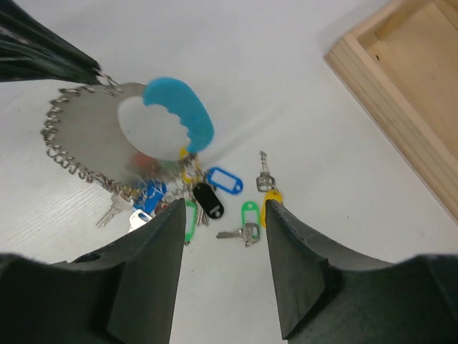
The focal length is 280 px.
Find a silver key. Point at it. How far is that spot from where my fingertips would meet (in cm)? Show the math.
Where the fingertips would meet: pixel (225, 204), depth: about 14.9 cm
Silver key: pixel (265, 182), depth: about 35.5 cm
Ahead = object depth - fingertip depth = 35.5 - 14.9 = 20.6 cm
Right of the fingertips: about 4.8 cm
Down from the fingertips: about -0.5 cm
Total distance = sqrt(ahead^2 + right^2 + down^2) = sqrt(20.6^2 + 4.8^2 + (-0.5)^2) = 21.2 cm
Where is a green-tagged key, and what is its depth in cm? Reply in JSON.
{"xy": [250, 209], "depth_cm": 34.7}
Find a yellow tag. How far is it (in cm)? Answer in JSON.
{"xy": [193, 180], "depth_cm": 33.7}
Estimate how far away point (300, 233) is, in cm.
9.7
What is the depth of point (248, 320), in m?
0.33
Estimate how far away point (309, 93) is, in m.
0.39
